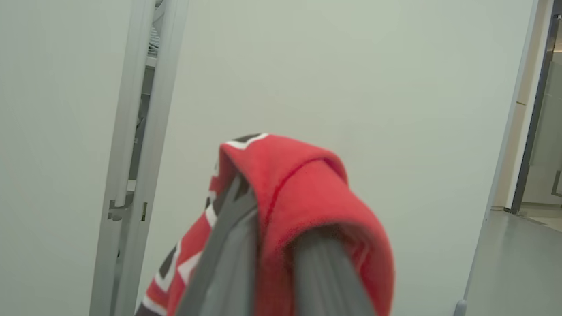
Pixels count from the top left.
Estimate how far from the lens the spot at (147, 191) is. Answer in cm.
59.9 cm

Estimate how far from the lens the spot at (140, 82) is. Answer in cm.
55.5 cm

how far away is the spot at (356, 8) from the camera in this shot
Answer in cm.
69.7 cm

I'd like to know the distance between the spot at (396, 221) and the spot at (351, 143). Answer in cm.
25.7 cm

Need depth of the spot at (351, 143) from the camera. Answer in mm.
767 mm

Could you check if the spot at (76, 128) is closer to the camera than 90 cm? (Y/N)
Y

